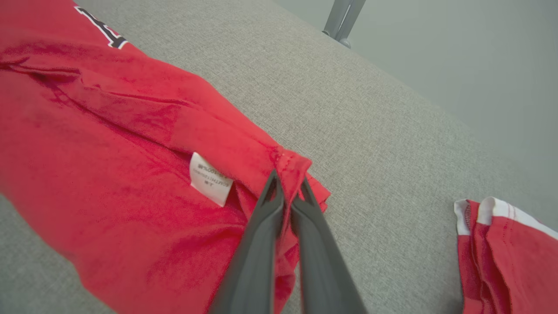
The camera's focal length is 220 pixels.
Please report the distance between the lens and pixel column 151, row 85.
(A) 29.4cm
(B) 5.7cm
(C) 9.8cm
(D) 17.0cm
(D) 17.0cm
How far away from the viewer does the small white care label at column 209, row 179 sit?
(A) 3.8cm
(B) 7.1cm
(C) 13.0cm
(D) 2.1cm
(C) 13.0cm
I need to know which is nearer the camera, pixel column 116, row 114 or pixel column 440, row 213.
(A) pixel column 116, row 114
(B) pixel column 440, row 213
(A) pixel column 116, row 114
